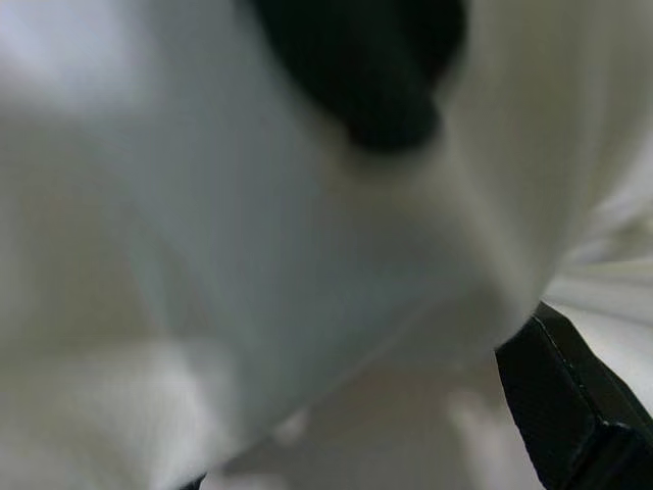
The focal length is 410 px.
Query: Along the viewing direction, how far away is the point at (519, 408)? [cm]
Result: 8.7 cm
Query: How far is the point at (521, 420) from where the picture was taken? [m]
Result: 0.089 m
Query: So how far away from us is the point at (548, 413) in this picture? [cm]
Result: 7.7 cm
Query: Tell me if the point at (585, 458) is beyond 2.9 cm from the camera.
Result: yes
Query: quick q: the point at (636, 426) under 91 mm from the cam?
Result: yes
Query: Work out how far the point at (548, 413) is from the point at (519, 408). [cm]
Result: 1.1 cm
